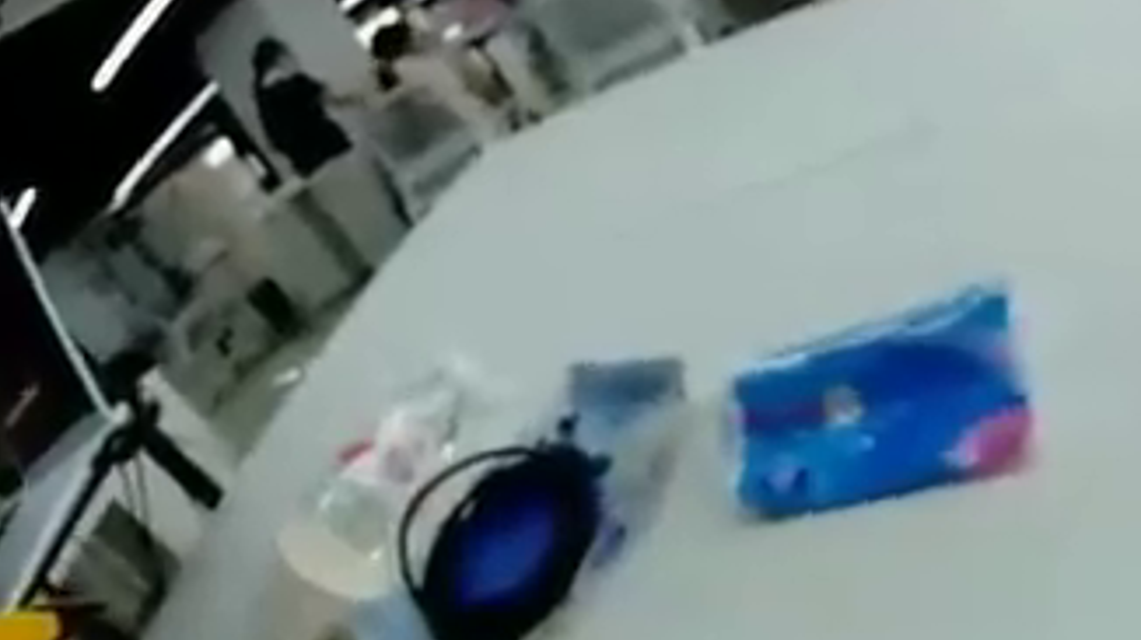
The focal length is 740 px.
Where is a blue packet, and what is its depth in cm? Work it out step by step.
Pixel: (904, 403)
Endpoints: (737, 431), (1015, 374)
Size in the image = sqrt((1015 - 737)^2 + (431 - 374)^2) = 284 px
True size: about 12.4 cm
Depth = focal length * true size / size in the image = 740 * 12.4 / 284 = 32.3 cm
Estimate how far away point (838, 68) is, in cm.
69.1
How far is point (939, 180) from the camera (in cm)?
44.4
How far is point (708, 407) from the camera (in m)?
0.386
